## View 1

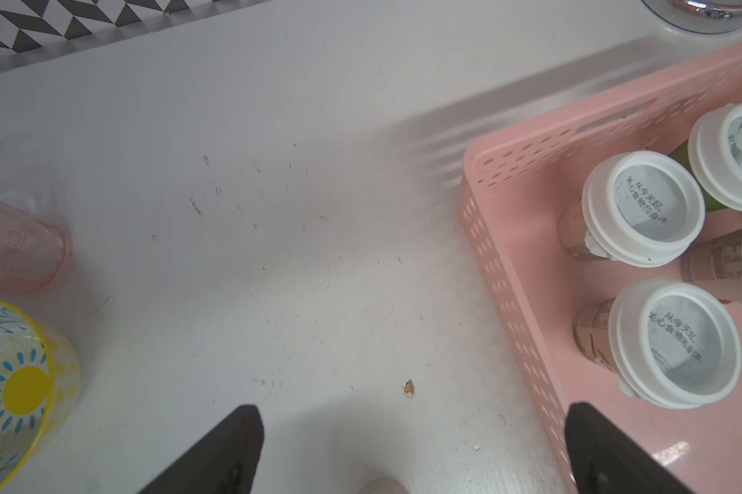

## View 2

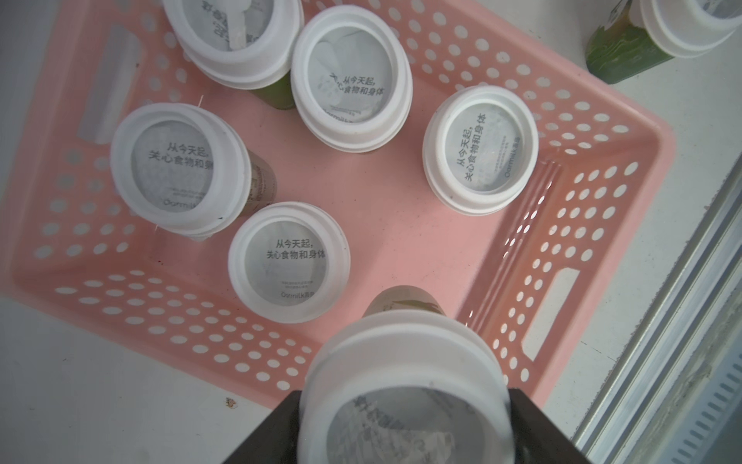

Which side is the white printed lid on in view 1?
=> right
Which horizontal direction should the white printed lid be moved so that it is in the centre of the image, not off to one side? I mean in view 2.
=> right
